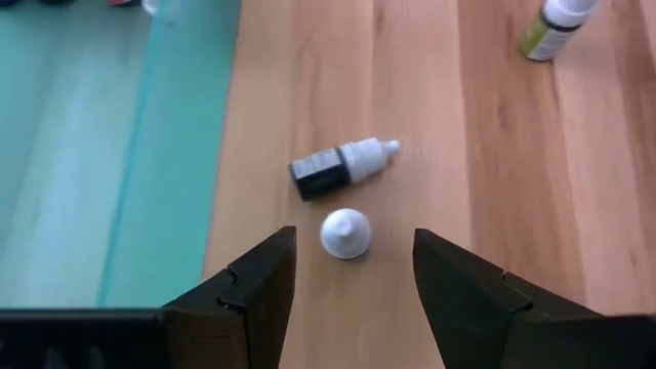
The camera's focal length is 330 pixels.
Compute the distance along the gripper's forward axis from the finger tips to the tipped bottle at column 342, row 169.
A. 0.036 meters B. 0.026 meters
A.
